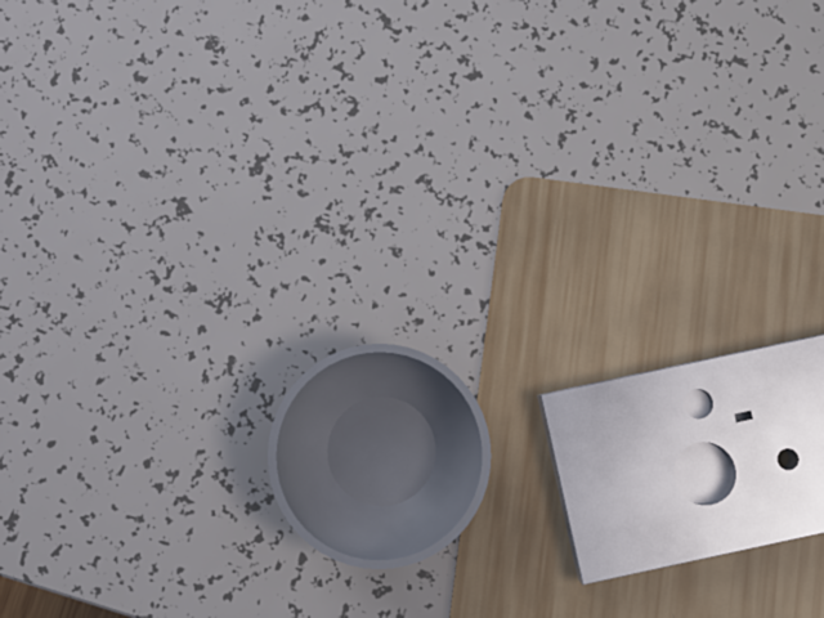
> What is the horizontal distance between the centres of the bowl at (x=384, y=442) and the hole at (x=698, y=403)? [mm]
167 mm
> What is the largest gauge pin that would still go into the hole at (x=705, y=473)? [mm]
33 mm
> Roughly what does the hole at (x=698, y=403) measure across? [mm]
16 mm
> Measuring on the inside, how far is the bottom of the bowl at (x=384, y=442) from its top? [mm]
34 mm
